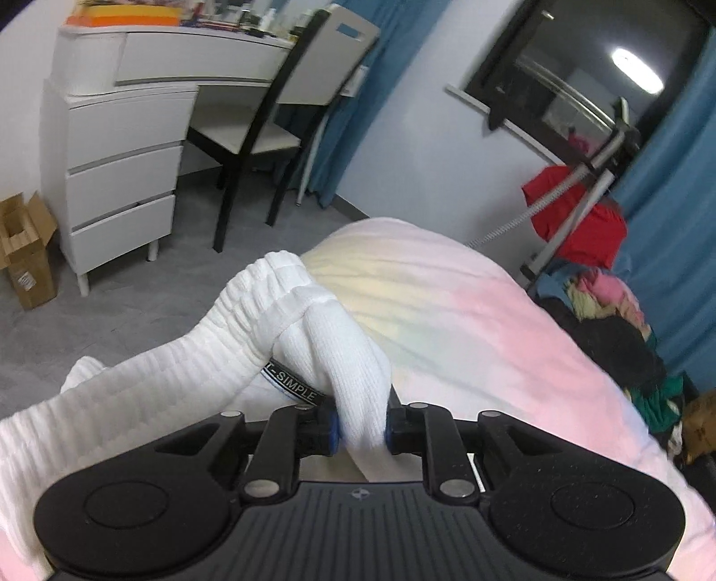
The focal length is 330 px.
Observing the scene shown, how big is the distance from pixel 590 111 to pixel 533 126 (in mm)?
341

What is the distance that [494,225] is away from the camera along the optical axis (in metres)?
1.579

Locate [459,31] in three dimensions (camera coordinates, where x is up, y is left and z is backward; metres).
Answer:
(1.409, -0.471, -1.206)

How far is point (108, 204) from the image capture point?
0.729 m

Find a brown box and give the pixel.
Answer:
[24,264]

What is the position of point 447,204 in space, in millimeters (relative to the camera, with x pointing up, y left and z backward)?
(550, -422, -1656)

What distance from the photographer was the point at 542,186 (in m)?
1.057

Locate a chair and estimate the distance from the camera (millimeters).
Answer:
[278, 133], 1249 millimeters

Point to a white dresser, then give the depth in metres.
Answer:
(120, 178), 0.711 metres

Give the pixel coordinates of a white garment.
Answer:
(251, 339)

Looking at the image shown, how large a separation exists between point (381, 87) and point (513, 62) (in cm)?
71.6

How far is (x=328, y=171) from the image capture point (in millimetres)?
1815

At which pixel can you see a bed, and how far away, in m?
(470, 322), 0.407 m

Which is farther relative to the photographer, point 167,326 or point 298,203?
point 298,203

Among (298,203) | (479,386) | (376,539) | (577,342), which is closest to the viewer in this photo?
(376,539)

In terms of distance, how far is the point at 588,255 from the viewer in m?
1.029

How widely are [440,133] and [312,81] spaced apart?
79.6 cm

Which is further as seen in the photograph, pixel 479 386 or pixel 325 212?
pixel 325 212

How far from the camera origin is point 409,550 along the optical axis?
0.047 m

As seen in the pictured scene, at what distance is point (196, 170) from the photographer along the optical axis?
5.034 ft

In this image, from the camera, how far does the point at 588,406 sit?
42.4cm

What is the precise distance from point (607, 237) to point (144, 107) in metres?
1.514
